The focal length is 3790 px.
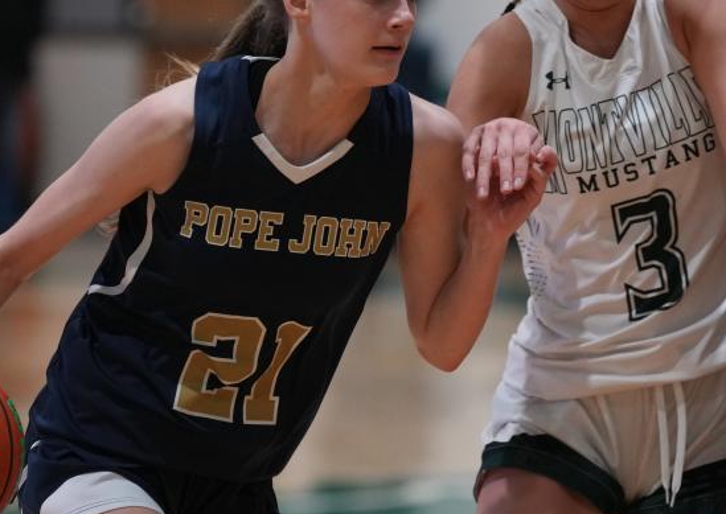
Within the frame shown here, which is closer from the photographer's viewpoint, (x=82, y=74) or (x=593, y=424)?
(x=593, y=424)

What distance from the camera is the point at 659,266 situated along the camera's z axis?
661cm

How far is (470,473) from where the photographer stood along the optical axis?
1476cm

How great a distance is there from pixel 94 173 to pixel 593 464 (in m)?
1.07

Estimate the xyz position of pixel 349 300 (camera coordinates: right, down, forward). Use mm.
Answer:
(-23, 75, 6500)

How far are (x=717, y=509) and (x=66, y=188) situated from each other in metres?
1.27

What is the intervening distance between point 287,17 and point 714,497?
1.12m

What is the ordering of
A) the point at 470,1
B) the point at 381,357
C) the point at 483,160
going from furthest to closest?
the point at 470,1 > the point at 381,357 > the point at 483,160

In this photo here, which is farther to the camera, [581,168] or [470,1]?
[470,1]

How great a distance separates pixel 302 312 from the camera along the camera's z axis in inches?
251

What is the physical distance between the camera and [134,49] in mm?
32670

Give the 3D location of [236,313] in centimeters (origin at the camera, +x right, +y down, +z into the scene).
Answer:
(-21, 9, 632)

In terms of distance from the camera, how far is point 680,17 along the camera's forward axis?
6.62 m

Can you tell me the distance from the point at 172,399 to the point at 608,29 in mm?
1045

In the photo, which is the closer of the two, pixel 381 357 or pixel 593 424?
pixel 593 424

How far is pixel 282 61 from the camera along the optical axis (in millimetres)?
6454

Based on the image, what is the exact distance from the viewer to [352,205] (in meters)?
6.37

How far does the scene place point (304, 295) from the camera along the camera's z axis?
6.34m

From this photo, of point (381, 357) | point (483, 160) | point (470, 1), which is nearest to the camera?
point (483, 160)

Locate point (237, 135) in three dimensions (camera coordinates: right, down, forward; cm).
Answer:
(-21, -20, 626)

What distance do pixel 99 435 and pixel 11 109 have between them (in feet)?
78.1

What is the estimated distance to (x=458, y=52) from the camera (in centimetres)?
2959

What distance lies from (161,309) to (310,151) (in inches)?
14.5
